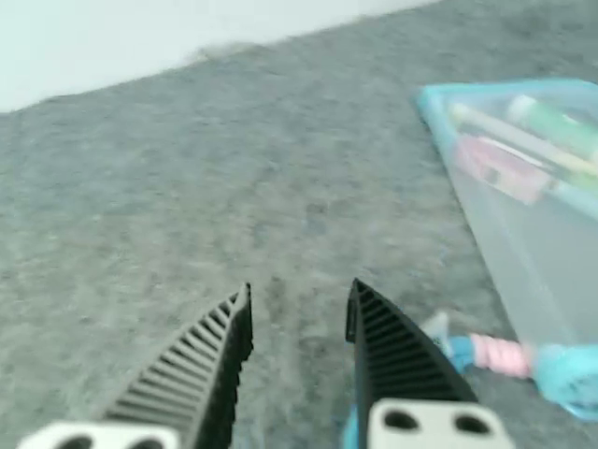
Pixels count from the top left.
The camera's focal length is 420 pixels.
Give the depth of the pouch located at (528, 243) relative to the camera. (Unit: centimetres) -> 22.8
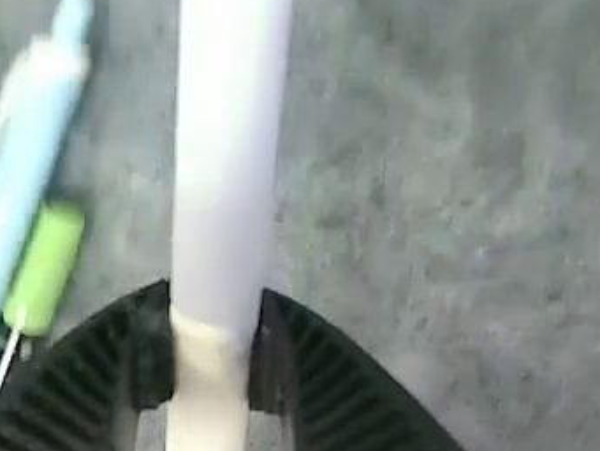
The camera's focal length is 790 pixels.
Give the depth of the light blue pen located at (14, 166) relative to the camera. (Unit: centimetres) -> 15.2
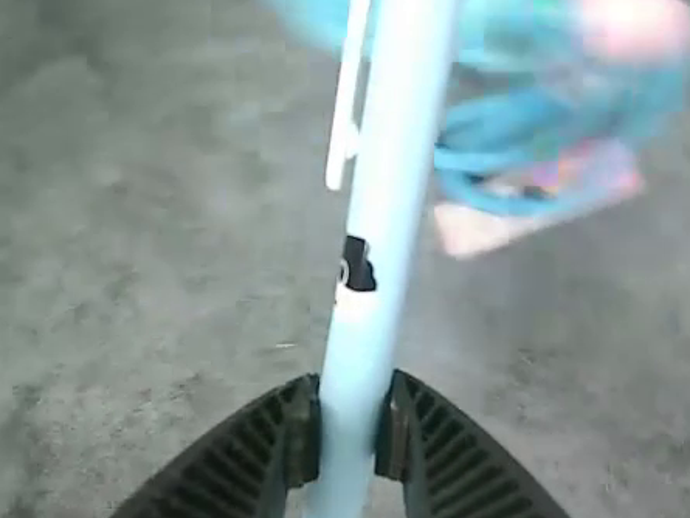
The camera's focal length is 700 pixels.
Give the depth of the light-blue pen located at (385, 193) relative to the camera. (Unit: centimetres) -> 10.9
